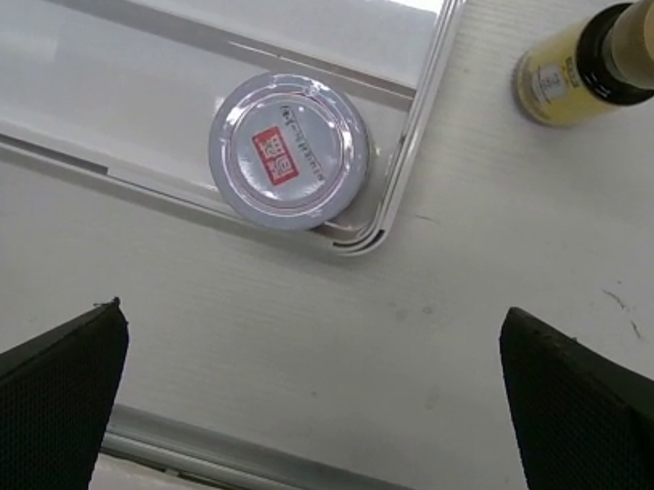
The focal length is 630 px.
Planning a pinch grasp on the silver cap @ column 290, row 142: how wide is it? Looks like 0.060 m.
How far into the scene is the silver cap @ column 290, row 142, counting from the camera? 0.238 m.
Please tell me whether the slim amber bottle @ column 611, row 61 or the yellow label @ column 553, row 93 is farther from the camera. Farther: the yellow label
